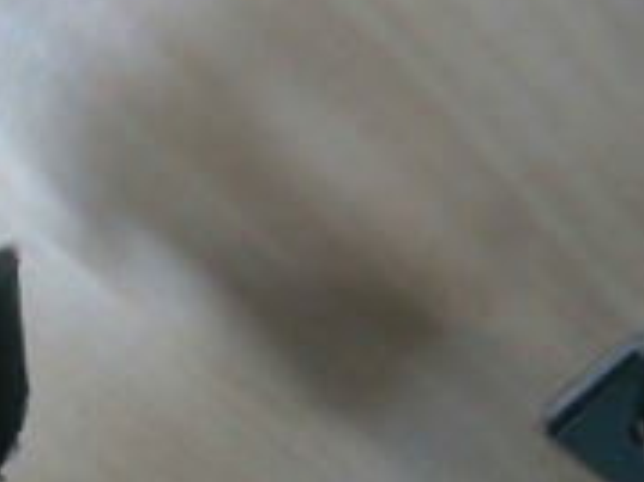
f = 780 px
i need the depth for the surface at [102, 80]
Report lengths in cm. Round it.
Its depth is about 11 cm.
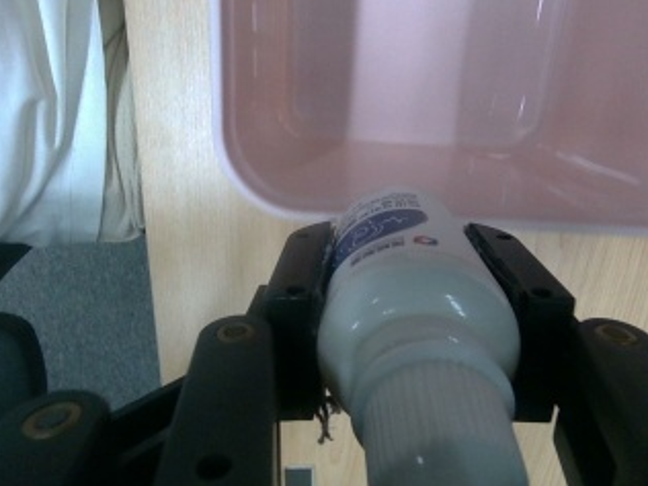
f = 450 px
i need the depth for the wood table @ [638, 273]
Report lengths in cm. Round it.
Its depth is about 28 cm.
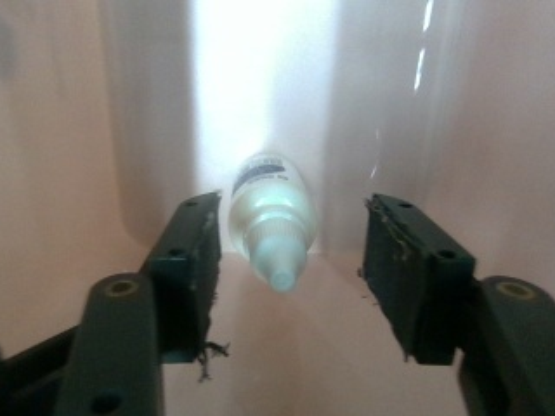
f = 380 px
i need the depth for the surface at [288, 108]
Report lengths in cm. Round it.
Its depth is about 16 cm.
